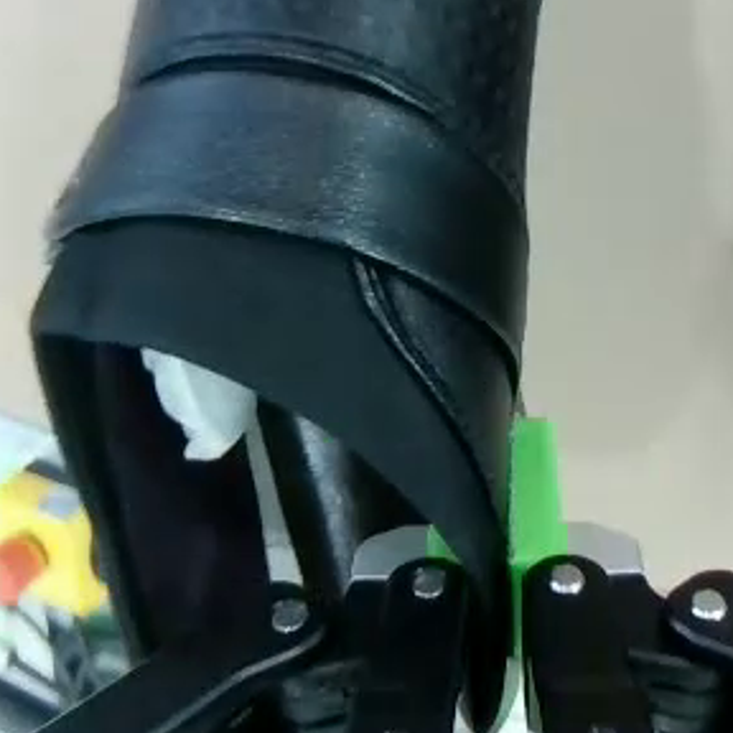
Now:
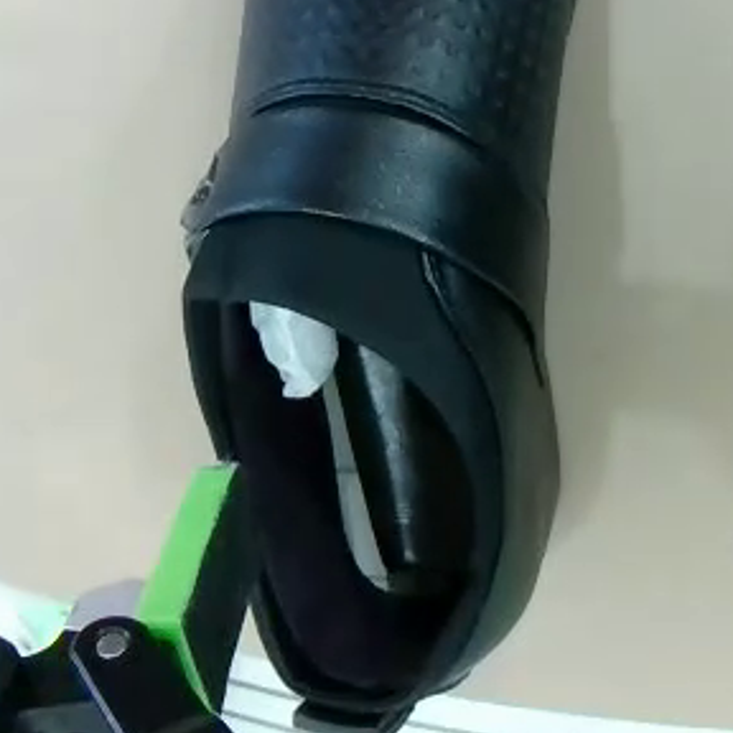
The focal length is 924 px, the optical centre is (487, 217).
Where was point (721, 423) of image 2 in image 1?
[608, 305]
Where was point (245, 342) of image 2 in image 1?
moved
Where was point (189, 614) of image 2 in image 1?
on the gripper
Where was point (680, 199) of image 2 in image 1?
[597, 125]
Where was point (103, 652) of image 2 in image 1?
on the gripper
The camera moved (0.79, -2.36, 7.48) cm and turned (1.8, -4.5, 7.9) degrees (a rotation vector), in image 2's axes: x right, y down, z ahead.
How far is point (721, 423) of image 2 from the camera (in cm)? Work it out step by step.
In image 1: (608, 305)
Lens distortion: too large to triangulate
Depth by eye ~ 24.5 cm
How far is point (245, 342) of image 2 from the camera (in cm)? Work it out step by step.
In image 1: it moved, so can't triangulate
Depth by eye ~ 19.1 cm
